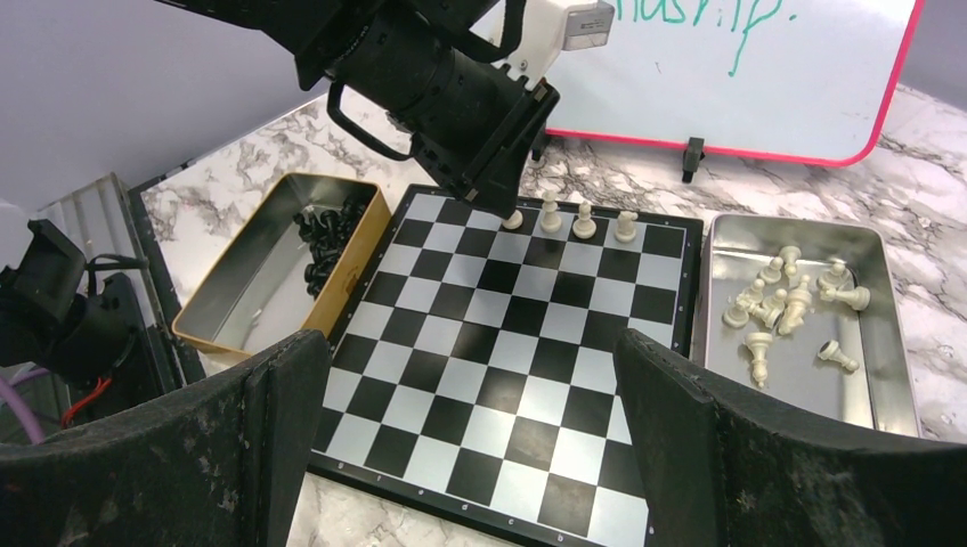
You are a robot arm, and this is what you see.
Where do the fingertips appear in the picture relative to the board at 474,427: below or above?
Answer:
above
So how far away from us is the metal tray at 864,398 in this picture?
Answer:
33.2 cm
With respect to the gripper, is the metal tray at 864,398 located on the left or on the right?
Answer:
right
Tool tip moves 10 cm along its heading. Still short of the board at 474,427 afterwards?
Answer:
no
